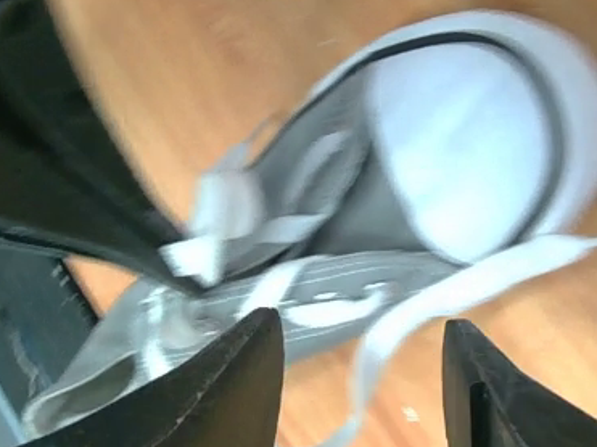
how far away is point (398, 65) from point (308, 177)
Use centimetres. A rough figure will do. 5 centimeters
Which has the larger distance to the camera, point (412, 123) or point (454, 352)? Point (412, 123)
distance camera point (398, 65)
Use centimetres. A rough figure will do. 20 centimeters
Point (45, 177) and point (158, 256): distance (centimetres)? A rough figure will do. 4 centimeters
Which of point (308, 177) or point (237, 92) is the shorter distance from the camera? Point (308, 177)
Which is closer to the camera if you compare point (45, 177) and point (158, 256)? Point (45, 177)
